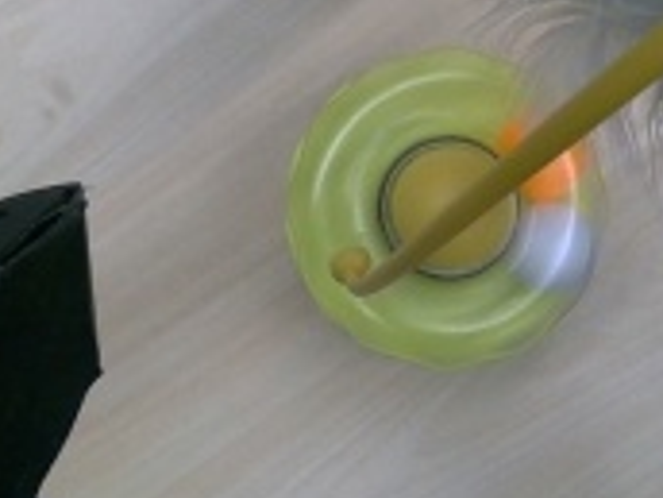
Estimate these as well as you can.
The photo places the spot at (344,341) at a depth of 0.278 m.
The distance of the spot at (661,210) from the spot at (275,411) is about 0.142 m.
From the lens, the spot at (109,349) is about 0.285 m away.
The additional distance from the camera to the spot at (661,210), beyond the spot at (445,140), is 0.049 m.
